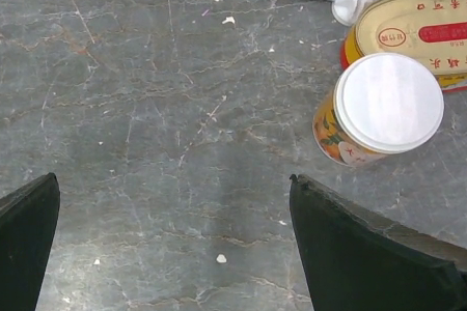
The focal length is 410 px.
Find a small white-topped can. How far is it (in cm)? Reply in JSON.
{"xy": [389, 107], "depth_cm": 25.4}
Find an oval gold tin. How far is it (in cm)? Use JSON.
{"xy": [442, 28], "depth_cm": 29.8}
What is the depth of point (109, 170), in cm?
33.6
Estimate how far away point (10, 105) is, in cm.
35.6
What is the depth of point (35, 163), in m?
0.343
